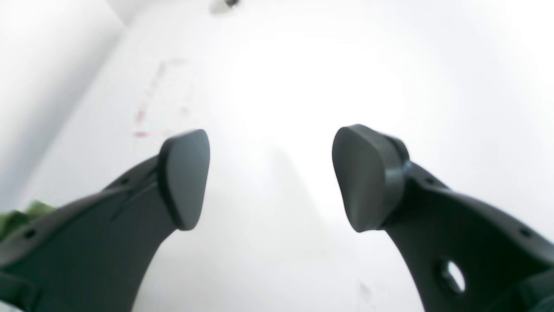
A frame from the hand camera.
- Please report how much more distance separates the camera from the spot at (100,107) than from the spot at (348,160). Reply in plain English.
- Looks like 0.324 meters.
- Please report the distance between the lens and the spot at (510,114). Reply in plain English.
- The spot at (510,114) sits about 0.208 meters away.
- how far away is the spot at (538,57) from the camera in this shot
Reply in plain English.
- Maybe 0.223 meters.
